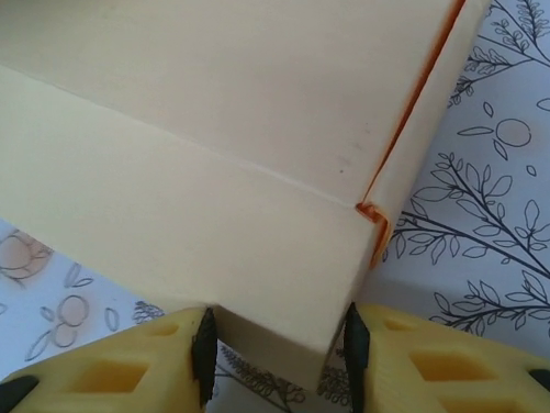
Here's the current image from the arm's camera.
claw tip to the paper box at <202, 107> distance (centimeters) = 5.1
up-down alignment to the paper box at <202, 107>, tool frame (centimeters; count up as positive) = 4.2
